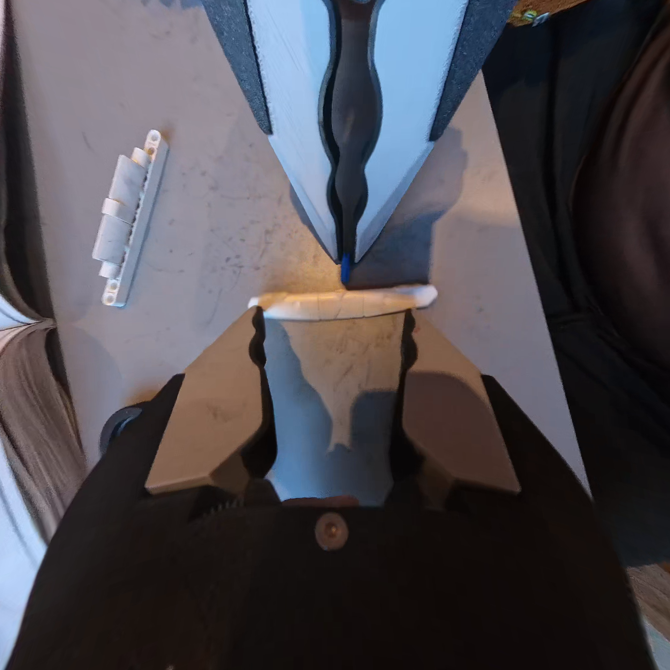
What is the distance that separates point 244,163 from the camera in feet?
0.535

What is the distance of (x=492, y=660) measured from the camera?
3.7 centimetres

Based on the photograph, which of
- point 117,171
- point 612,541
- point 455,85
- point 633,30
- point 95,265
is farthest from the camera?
point 612,541

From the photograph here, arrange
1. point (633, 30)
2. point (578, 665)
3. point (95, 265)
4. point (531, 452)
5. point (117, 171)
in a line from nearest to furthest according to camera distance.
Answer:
point (578, 665), point (531, 452), point (117, 171), point (95, 265), point (633, 30)

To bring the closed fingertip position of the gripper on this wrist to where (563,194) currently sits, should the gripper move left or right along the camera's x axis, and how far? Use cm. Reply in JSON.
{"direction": "right", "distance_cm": 18.5}

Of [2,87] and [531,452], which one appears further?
[2,87]

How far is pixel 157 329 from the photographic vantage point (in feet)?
0.552

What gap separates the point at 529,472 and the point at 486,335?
0.101m

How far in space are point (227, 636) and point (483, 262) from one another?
167mm

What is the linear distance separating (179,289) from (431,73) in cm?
15.6

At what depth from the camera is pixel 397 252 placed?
0.155m

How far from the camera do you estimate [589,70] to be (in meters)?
0.212

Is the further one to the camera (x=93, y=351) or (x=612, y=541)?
(x=612, y=541)

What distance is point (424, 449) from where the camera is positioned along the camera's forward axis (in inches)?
2.66

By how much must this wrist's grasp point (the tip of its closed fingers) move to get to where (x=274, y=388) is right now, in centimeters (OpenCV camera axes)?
(-3.4, 4.6, 1.0)

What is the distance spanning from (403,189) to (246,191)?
0.095m

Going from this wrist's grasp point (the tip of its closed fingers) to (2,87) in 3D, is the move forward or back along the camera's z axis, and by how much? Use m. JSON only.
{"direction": "forward", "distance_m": 0.025}

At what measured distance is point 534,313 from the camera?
0.487 ft

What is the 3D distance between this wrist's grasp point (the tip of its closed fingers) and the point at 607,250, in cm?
21.3

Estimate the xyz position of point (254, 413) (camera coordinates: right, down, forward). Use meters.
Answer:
(-0.022, 0.021, 0.077)

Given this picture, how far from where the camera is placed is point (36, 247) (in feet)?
0.575

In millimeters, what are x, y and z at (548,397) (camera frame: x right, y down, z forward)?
(112, 33, 148)

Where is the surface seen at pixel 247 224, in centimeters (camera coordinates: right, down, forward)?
(-5.1, -6.4, 16.3)

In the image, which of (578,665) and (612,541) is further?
(612,541)

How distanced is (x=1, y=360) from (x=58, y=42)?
0.196 m

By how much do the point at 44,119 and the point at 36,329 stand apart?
132mm

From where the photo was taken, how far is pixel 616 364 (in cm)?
22.8
